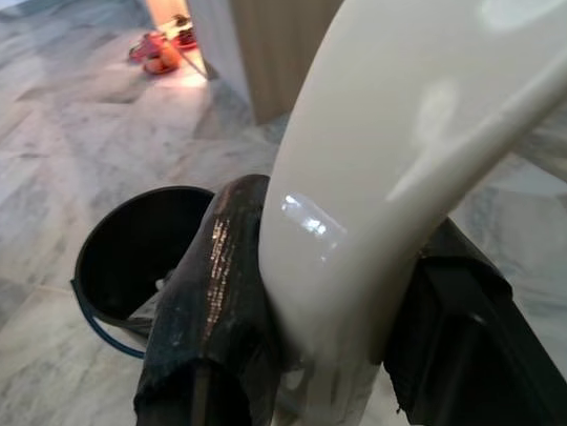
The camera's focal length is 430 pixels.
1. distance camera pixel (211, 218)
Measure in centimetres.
6.9
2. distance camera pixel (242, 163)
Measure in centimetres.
120.2
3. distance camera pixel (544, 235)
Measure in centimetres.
91.2
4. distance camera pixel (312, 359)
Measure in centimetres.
6.5
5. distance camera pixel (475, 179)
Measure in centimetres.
6.0
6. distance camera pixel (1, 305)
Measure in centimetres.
98.0
